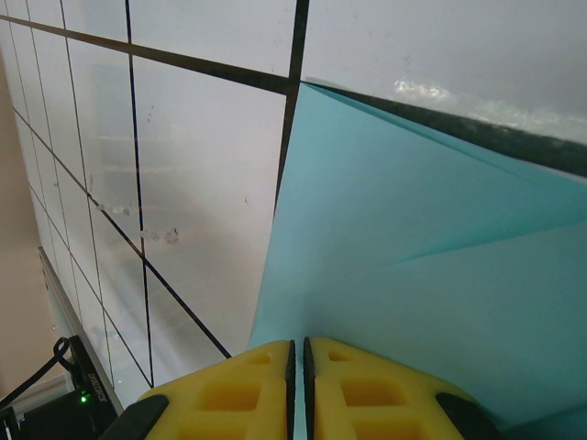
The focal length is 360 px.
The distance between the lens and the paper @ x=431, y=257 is 0.066 meters.
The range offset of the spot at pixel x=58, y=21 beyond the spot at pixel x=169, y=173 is 0.073 meters.
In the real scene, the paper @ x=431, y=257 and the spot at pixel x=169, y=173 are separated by 0.110 meters, point to point.
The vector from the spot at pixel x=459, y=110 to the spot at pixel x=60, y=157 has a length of 0.330 meters.
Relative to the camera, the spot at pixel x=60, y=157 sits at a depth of 0.300 meters.
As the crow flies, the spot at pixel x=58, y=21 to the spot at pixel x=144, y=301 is 0.176 meters.
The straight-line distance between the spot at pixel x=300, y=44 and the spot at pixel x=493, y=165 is 0.048 meters.
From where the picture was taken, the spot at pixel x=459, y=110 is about 0.057 meters away.
